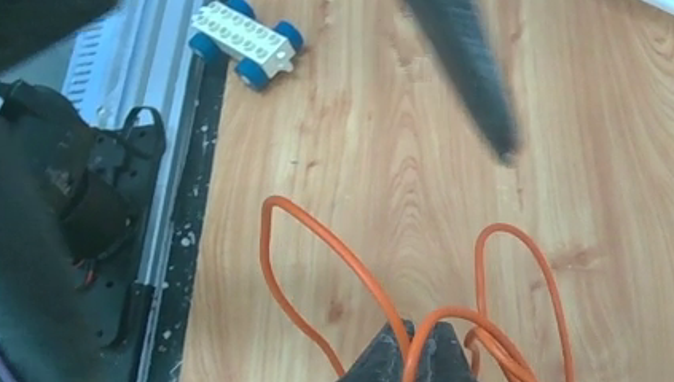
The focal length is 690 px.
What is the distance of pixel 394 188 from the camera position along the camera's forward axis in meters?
0.524

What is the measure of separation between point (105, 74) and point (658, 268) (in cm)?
52.4

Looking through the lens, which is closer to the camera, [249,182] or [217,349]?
[217,349]

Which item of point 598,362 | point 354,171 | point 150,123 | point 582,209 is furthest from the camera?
point 150,123

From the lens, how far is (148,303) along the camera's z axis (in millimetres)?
543

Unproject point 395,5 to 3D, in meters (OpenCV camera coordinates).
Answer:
(0.055, -0.163, 0.623)

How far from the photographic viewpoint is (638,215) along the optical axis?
44.8cm

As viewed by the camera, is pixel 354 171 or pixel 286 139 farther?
pixel 286 139

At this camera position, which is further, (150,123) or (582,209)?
(150,123)

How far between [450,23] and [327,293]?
39.5cm

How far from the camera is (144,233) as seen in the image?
57.2cm

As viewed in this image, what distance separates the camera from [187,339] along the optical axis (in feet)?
1.691

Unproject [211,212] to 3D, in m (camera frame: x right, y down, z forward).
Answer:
(-0.098, 0.019, 0.570)

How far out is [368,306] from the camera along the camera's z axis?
0.480 m

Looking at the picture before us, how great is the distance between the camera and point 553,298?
1.434 feet

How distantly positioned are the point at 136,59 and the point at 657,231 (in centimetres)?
49.4

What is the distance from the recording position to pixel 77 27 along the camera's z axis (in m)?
0.169

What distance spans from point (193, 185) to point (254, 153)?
0.185 ft

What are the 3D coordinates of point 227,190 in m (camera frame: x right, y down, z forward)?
(-0.086, 0.001, 0.576)

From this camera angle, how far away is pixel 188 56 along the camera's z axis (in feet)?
2.191

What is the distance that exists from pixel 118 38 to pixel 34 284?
0.615 m

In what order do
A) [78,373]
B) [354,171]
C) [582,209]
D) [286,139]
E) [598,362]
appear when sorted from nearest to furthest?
[78,373] → [598,362] → [582,209] → [354,171] → [286,139]

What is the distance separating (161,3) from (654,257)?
526 mm
